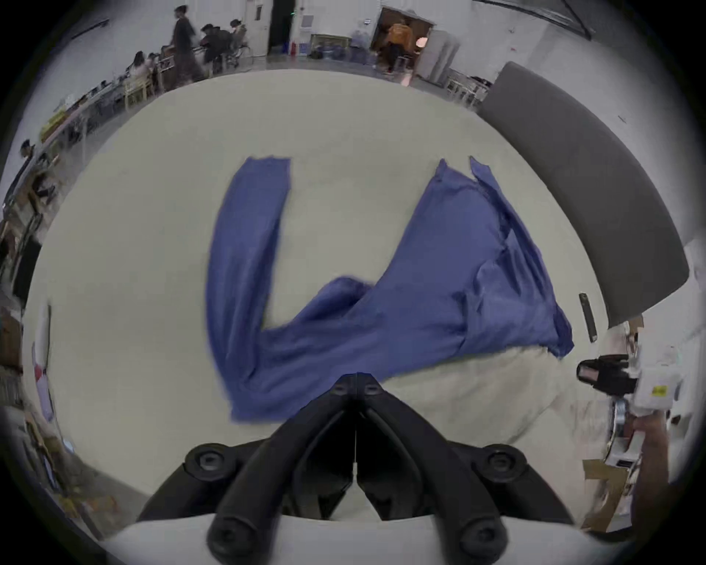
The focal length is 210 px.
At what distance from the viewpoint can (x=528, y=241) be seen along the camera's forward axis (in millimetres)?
350

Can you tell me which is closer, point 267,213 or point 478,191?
point 267,213

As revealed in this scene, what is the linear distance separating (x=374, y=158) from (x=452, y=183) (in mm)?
165

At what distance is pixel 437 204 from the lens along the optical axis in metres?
0.33

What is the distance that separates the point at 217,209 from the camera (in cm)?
24.2

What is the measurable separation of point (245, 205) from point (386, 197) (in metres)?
0.21

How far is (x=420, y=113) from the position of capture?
1.843ft

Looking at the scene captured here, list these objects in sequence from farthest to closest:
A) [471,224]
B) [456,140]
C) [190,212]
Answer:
1. [456,140]
2. [471,224]
3. [190,212]

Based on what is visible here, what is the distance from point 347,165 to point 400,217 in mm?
136

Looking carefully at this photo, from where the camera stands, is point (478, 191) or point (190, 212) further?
point (478, 191)

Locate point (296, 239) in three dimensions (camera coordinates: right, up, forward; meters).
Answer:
(-0.070, 0.054, 0.248)

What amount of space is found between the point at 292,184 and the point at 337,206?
0.259ft

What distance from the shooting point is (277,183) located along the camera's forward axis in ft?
0.91

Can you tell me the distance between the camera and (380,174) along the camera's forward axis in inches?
13.01

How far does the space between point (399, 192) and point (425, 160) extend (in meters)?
0.16

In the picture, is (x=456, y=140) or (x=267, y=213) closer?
(x=267, y=213)

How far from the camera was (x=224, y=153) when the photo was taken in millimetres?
291

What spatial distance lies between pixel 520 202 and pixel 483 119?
3.333ft

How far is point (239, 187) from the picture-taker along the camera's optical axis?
264 millimetres

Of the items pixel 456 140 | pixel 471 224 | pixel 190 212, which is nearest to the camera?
pixel 190 212

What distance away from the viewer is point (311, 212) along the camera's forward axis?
267 mm

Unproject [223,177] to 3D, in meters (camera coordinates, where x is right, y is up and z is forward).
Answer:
(-0.207, 0.169, 0.266)

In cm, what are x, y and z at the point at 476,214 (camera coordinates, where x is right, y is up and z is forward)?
(23.5, 13.2, 34.1)
